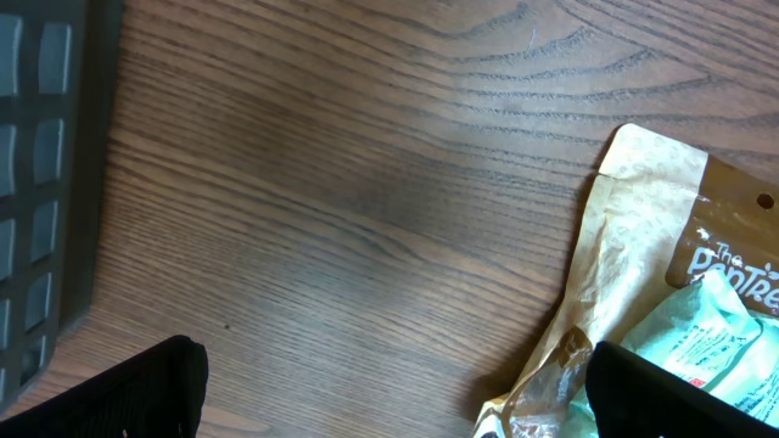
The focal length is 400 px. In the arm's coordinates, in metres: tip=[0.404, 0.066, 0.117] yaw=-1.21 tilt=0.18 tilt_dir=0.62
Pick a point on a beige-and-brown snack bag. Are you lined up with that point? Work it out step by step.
Beige-and-brown snack bag: at (679, 219)
Where the gripper would land: (400, 218)
Gap right in the image ≈ 0.134 m
Gap up in the image ≈ 0.008 m
Image right, in the arm's axes = (cos(yaw), sin(yaw)) = (cos(-1.21), sin(-1.21)) = (0.353, -0.936)
Image up, in the arm's axes = (-sin(yaw), cos(yaw)) = (0.936, 0.353)
Move = gap right × image right + gap up × image up = 0.134 × (0.353, -0.936) + 0.008 × (0.936, 0.353) = (0.055, -0.123) m
Goal = tip + move = (0.404, 0.066) + (0.055, -0.123) = (0.459, -0.057) m
Distance to move = √(0.055² + (-0.123)²) = 0.135 m
Lined up (within 0.02 m)? 0.135 ≥ 0.02, so no
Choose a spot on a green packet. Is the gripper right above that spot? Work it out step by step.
Green packet: at (704, 338)
Where the gripper would land: (400, 218)
Gap right in the image ≈ 0.125 m
Gap up in the image ≈ -0.030 m
Image right, in the arm's axes = (cos(yaw), sin(yaw)) = (cos(-1.21), sin(-1.21)) = (0.353, -0.936)
Image up, in the arm's axes = (-sin(yaw), cos(yaw)) = (0.936, 0.353)
Move = gap right × image right + gap up × image up = 0.125 × (0.353, -0.936) + (-0.030) × (0.936, 0.353) = (0.016, -0.128) m
Goal = tip + move = (0.404, 0.066) + (0.016, -0.128) = (0.420, -0.062) m
Distance to move = √(0.016² + (-0.128)²) = 0.129 m
Lined up (within 0.02 m)? 0.129 ≥ 0.02, so no
